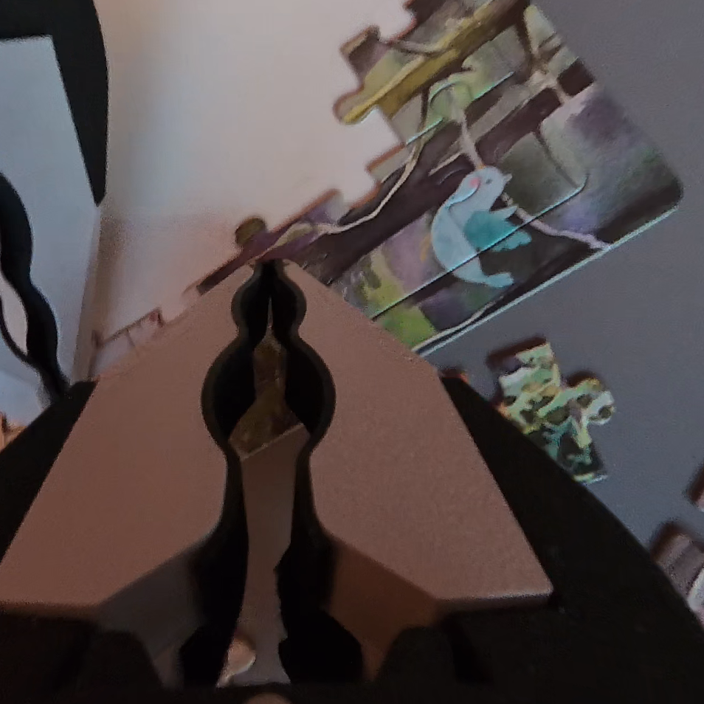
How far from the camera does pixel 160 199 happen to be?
0.172m

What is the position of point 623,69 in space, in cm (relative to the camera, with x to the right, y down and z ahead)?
(6.4, -6.9, 14.9)

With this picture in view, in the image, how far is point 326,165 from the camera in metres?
0.162

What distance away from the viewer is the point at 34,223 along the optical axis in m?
0.133

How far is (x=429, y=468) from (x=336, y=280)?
8.5 cm

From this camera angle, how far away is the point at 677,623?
6.9cm

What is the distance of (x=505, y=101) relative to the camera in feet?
0.506

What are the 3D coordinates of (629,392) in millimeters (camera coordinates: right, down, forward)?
(61, 8, 144)

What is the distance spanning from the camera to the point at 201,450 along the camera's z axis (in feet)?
0.269

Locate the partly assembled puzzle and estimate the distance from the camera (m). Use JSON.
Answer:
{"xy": [489, 224], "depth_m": 0.153}

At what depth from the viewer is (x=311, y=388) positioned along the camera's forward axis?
3.98 inches

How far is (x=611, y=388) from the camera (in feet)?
0.475
